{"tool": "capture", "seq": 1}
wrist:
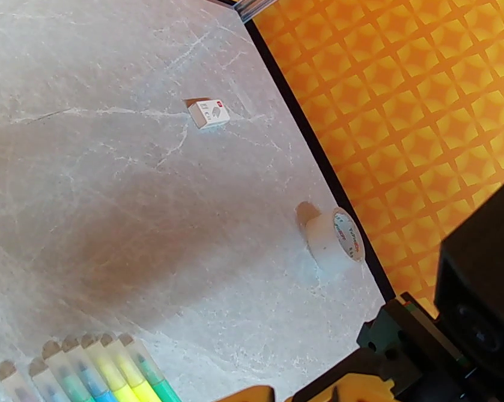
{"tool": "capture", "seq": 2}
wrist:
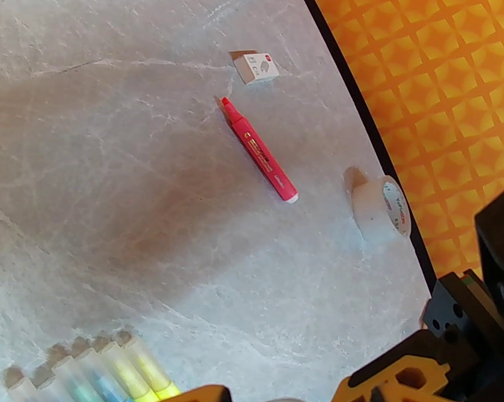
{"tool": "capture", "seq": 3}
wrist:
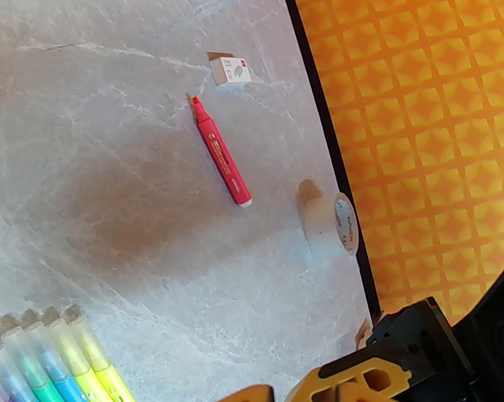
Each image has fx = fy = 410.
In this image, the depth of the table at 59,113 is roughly 10.1 in.
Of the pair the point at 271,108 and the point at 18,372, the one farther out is the point at 271,108.
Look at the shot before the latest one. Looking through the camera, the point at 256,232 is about 14.2 in away.
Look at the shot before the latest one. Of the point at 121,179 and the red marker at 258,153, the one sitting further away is the red marker at 258,153.
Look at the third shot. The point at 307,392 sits 5.9 in from the camera.
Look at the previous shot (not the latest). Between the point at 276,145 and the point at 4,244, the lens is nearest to the point at 4,244.
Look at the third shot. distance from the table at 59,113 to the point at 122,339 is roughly 6.5 in
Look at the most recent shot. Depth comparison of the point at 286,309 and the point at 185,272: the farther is the point at 286,309.
